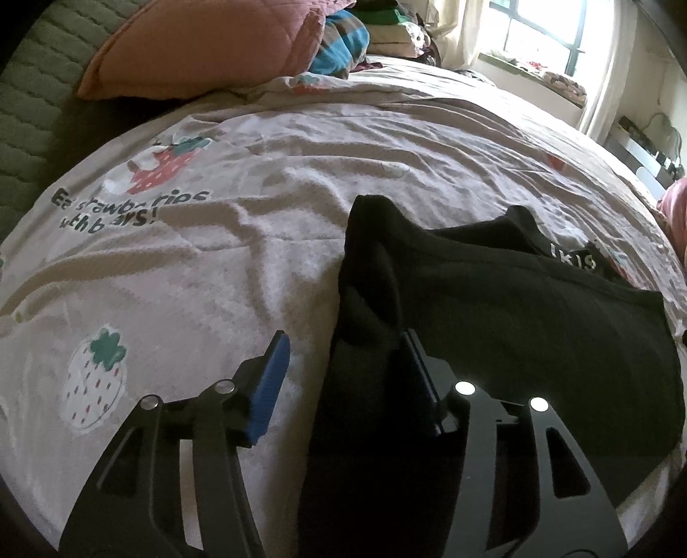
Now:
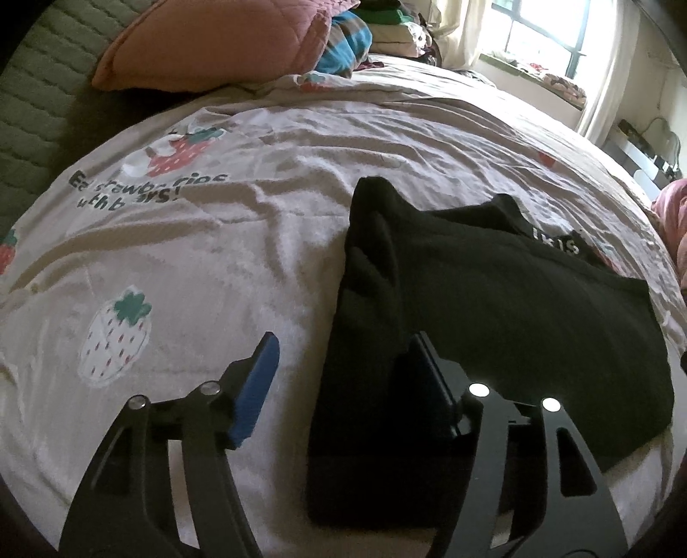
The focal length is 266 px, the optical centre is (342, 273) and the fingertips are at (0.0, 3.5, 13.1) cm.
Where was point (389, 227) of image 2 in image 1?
[390, 256]
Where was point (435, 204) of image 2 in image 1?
[443, 220]
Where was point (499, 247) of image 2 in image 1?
[515, 272]
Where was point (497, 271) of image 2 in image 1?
[517, 303]
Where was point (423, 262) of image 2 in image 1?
[431, 298]
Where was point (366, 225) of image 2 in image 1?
[364, 250]
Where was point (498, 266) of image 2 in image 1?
[517, 296]
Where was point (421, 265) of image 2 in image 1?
[429, 301]
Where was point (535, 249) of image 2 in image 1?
[554, 271]
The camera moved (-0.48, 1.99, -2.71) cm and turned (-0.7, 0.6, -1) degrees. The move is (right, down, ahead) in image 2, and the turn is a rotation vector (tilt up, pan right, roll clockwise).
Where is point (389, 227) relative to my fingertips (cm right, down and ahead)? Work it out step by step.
Match in image 1: (390, 256)
Lens distortion: small
With the camera's turn undone = (390, 256) rotated by (0.7, -0.6, 1) degrees = (387, 254)
Disparity in y = 254 - 227 = 27 px
Pixels from centre = 254 - 273 = -19 px
Depth = (focal length × move down - pixels from centre × move ahead) / disparity = (266 × 1.99 - (-19) × (-2.71)) / 27 = (529.34 - 51.49) / 27 = 477.85 / 27 = 17.7 cm
Right of the camera = (x - centre x) × depth / focal length = (389 - 342) × 17.7 / 266 = 3.1 cm
Down from the camera = (y - centre y) × depth / focal length = (227 - 273) × 17.7 / 266 = -3.1 cm
From the fingertips = (right, down, depth) - fingertips = (3.1, -3.1, 17.7) - (0.0, 3.5, 13.1) = (3.1, -6.6, 4.6) cm
Between the fingers? no
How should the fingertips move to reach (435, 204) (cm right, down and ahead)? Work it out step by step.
Match in image 1: (443, 220)
Lens distortion: too large to triangulate
Estimated depth ≈ 23.2 cm
Right of the camera ≈ 8.7 cm
Down from the camera ≈ -6.5 cm
From the fingertips = (right, down, depth) - fingertips = (8.7, -6.5, 23.2) - (0.0, 3.5, 13.1) = (8.7, -10.0, 10.1) cm
Between the fingers? no
